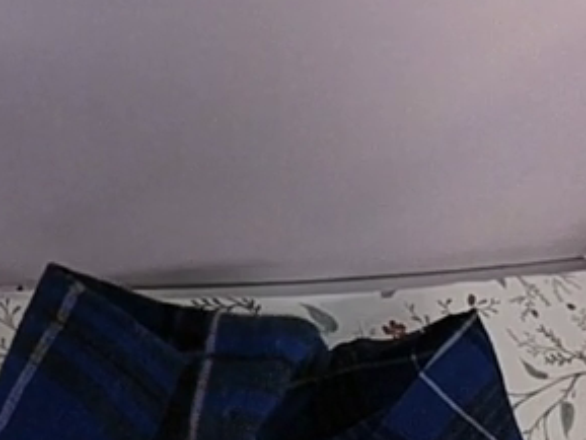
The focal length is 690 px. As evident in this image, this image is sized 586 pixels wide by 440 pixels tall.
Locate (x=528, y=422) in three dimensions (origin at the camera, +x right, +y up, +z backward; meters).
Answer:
(0.176, -0.153, -0.484)

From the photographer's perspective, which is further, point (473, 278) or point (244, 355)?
point (473, 278)

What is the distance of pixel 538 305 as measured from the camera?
56.0cm

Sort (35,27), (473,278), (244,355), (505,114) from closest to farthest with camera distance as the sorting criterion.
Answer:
(244,355) < (35,27) < (505,114) < (473,278)

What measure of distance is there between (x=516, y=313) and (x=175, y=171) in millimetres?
316

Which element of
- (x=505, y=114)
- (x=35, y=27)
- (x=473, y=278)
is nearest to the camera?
(x=35, y=27)

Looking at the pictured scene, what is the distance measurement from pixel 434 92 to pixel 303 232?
135 mm

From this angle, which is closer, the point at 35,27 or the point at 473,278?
the point at 35,27

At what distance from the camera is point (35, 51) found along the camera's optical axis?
0.972 ft

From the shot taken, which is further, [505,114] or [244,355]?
[505,114]

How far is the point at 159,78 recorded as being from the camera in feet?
1.08

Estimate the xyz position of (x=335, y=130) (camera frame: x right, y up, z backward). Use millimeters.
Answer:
(24, 51, -392)

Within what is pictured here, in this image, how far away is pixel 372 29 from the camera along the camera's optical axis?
0.34 metres

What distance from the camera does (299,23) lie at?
0.32 m

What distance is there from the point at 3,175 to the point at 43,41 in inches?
3.78

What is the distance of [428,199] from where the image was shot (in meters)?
0.48

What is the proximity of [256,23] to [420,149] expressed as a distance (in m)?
0.15

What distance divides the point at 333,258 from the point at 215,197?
12.6cm

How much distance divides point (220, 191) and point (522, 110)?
7.79 inches

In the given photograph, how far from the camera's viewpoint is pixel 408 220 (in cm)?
49.0

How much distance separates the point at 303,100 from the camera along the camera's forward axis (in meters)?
0.37

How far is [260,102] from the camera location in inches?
14.19

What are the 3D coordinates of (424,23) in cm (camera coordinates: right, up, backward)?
(6.9, 10.0, -34.3)
